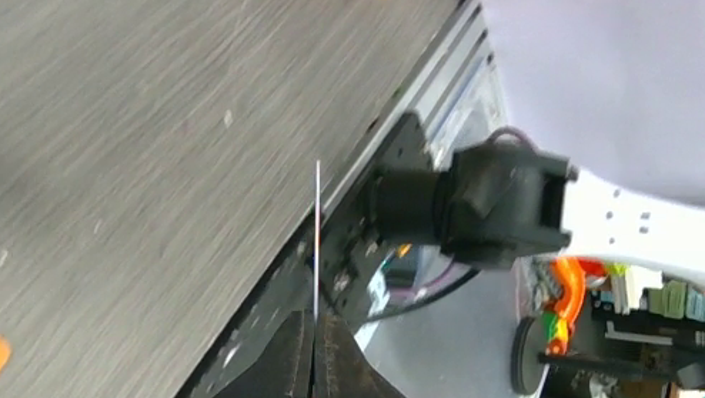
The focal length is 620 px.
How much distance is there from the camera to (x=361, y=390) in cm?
9.1

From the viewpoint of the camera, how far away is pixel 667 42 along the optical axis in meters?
0.657

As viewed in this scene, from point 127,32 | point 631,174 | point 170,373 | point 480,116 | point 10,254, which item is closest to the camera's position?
point 10,254

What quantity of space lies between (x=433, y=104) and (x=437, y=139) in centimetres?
3.4

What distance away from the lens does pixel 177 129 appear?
1.128ft

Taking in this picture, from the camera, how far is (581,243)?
43.4cm

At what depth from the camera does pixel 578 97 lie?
0.736m

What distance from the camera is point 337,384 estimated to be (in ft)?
0.305

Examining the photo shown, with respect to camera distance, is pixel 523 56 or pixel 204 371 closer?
pixel 204 371

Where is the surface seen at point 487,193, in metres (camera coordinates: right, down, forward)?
(0.090, -0.003, 0.421)

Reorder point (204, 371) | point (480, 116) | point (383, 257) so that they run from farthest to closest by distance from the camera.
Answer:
point (480, 116) > point (383, 257) > point (204, 371)

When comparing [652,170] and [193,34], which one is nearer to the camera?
[193,34]

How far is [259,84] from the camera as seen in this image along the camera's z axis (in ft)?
1.316

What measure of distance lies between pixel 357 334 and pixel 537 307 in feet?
1.631

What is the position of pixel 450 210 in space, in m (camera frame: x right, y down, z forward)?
(0.069, 0.009, 0.445)

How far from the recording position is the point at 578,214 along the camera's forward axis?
436 millimetres

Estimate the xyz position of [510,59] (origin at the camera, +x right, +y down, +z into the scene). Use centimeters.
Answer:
(18.2, -16.1, 74.1)

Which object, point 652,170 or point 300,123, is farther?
point 652,170

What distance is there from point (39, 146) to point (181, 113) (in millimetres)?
89

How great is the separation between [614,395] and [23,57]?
12.213 ft

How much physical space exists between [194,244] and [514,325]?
0.588m

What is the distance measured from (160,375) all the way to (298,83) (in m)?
0.218

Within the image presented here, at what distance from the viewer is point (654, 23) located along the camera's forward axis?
649 millimetres
